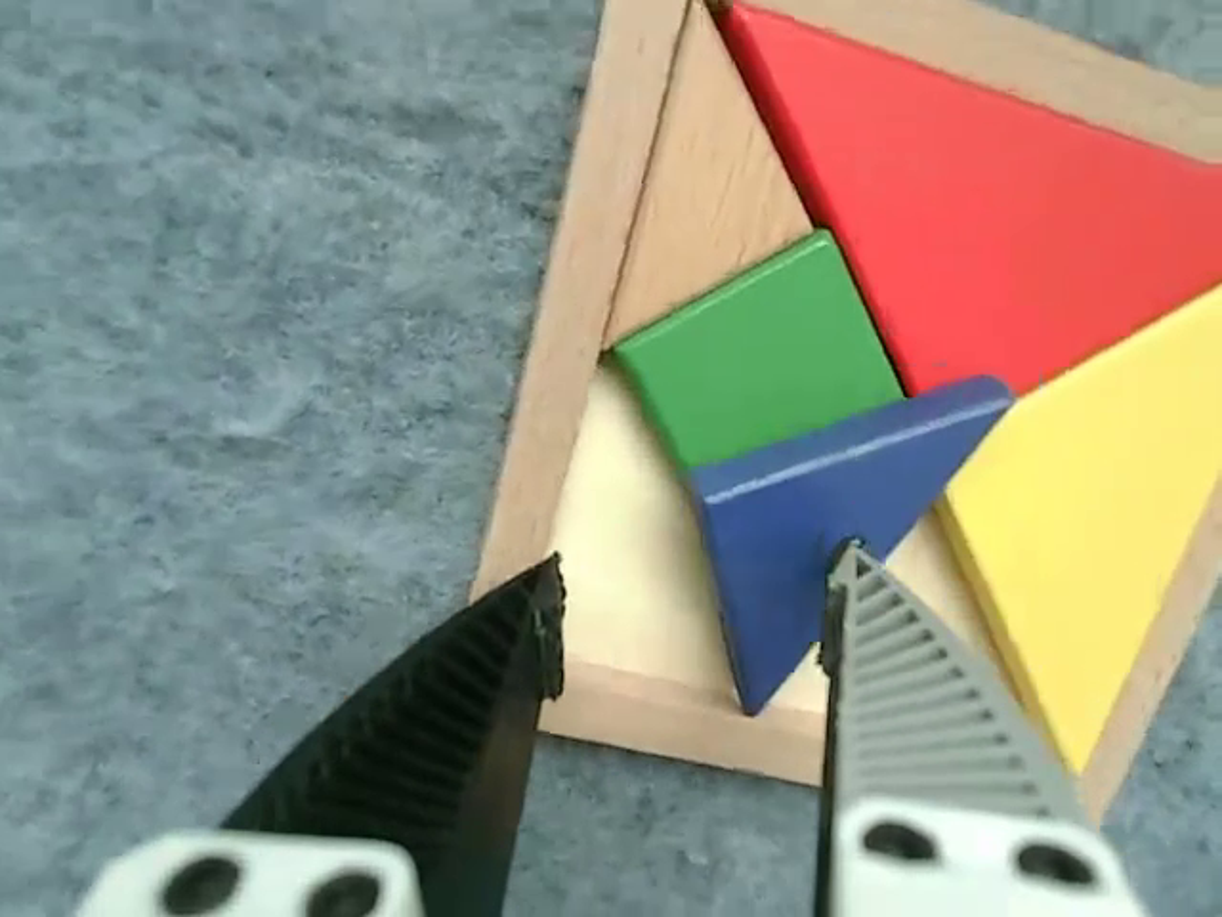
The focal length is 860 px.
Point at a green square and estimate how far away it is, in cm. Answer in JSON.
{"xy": [764, 356], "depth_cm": 12.7}
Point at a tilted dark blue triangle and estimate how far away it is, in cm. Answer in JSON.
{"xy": [821, 505], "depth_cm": 12.8}
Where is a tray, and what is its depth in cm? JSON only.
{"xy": [575, 363], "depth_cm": 12.9}
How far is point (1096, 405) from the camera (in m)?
0.135
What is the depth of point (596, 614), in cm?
14.4
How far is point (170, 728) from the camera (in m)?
0.145
